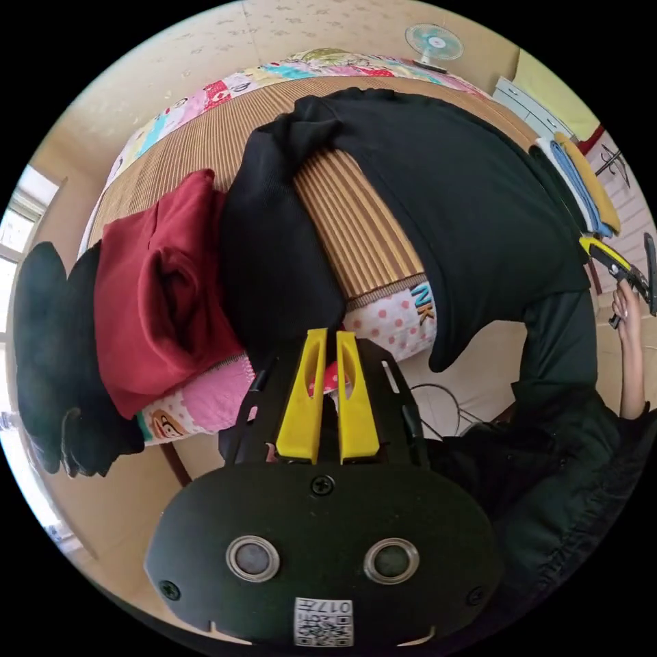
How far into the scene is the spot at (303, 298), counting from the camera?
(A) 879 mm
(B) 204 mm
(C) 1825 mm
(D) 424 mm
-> B
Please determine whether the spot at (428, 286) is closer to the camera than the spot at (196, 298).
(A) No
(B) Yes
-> A
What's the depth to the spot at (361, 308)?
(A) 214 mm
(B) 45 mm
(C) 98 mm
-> A
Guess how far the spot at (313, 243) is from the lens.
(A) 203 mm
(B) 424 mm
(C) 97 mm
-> A
